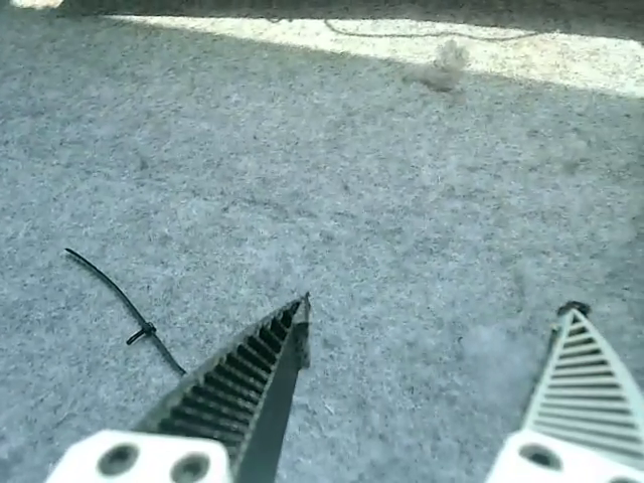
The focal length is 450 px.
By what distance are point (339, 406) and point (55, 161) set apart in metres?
0.237

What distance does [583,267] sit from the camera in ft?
0.692

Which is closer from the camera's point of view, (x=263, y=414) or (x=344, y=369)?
(x=263, y=414)

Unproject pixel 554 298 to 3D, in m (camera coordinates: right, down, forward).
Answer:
(0.105, 0.026, 0.205)

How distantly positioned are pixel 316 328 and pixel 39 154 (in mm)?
223

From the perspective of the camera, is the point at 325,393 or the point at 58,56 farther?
the point at 58,56

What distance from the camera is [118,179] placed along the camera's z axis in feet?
0.907

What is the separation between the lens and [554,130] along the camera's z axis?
0.256 m

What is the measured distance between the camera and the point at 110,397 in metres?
0.205

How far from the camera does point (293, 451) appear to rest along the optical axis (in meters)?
0.184

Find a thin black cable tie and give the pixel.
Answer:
[148,329]

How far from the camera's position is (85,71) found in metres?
0.340

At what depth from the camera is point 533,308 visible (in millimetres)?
203

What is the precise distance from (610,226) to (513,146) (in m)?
0.065

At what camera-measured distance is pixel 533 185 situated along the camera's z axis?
0.781 ft

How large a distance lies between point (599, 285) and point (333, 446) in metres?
0.137

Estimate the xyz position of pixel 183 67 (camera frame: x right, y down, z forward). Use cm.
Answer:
(-9.9, -12.4, 32.8)

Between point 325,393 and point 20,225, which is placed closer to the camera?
point 325,393
